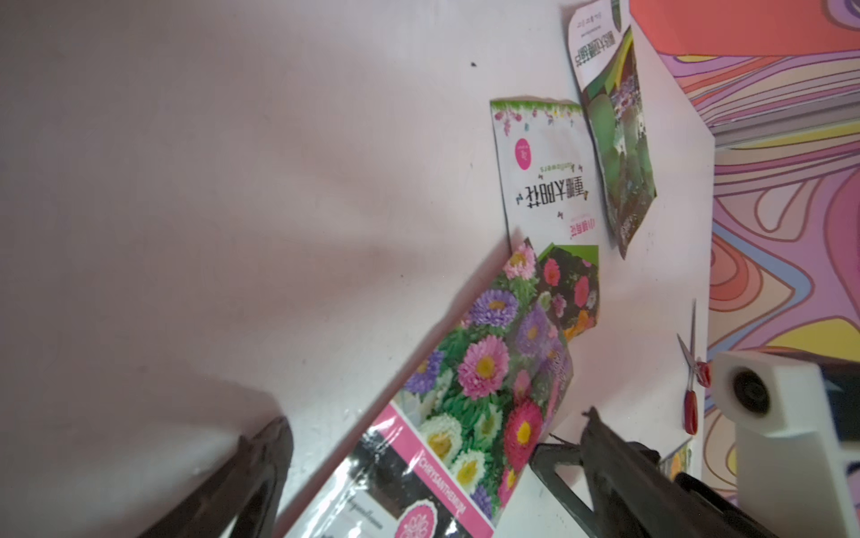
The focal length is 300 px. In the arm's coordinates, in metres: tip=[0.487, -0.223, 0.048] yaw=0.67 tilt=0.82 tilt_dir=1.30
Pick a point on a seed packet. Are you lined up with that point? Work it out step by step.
Seed packet: at (598, 32)
Where the gripper would land, going straight down: (378, 399)
Gap right in the picture ≈ 0.179 m
Gap up in the picture ≈ 0.207 m
Picture right, in the arm's axes = (cos(yaw), sin(yaw)) = (cos(0.67), sin(0.67)) = (0.784, 0.621)
Picture up, in the arm's axes = (-sin(yaw), cos(yaw)) = (-0.621, 0.784)
Move = gap right × picture right + gap up × picture up = 0.179 × (0.784, 0.621) + 0.207 × (-0.621, 0.784) = (0.012, 0.273) m
Goal = tip + move = (0.487, -0.223) + (0.012, 0.273) = (0.499, 0.050) m
Distance to move = √(0.012² + 0.273²) = 0.273 m
Lined up (within 0.02 m)? 0.273 ≥ 0.02, so no
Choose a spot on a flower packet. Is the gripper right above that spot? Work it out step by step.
Flower packet: at (428, 475)
Where the gripper would land, going straight down: (378, 399)
Gap right in the picture ≈ 0.025 m
Gap up in the picture ≈ -0.040 m
Picture right, in the arm's axes = (cos(yaw), sin(yaw)) = (cos(0.67), sin(0.67)) = (0.784, 0.621)
Picture up, in the arm's axes = (-sin(yaw), cos(yaw)) = (-0.621, 0.784)
Move = gap right × picture right + gap up × picture up = 0.025 × (0.784, 0.621) + (-0.040) × (-0.621, 0.784) = (0.044, -0.016) m
Goal = tip + move = (0.487, -0.223) + (0.044, -0.016) = (0.531, -0.239) m
Distance to move = √(0.044² + (-0.016)²) = 0.047 m
Lined up (within 0.02 m)? 0.047 ≥ 0.02, so no
